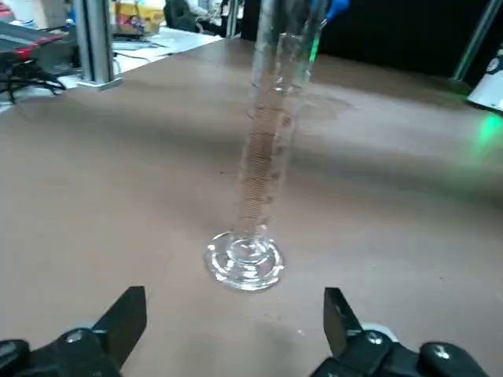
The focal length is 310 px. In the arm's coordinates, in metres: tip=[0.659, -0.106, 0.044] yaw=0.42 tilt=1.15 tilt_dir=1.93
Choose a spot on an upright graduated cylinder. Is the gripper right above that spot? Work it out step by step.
Upright graduated cylinder: at (259, 173)
Spot straight below the gripper: (229, 338)
Offset right in the image ≈ 0.006 m
Offset up in the image ≈ 0.058 m
Image right, in the arm's axes = (cos(yaw), sin(yaw)) = (cos(0.42), sin(0.42)) = (0.913, 0.408)
Image up, in the arm's axes = (-sin(yaw), cos(yaw)) = (-0.408, 0.913)
Move = offset right × image right + offset up × image up = 0.006 × (0.913, 0.408) + 0.058 × (-0.408, 0.913) = (-0.018, 0.055) m
Target = tip + move = (0.659, -0.106) + (-0.018, 0.055) = (0.641, -0.051) m
Length of the move = √((-0.018)² + 0.055²) = 0.058 m
Lined up (within 0.02 m)? 0.058 ≥ 0.02, so no
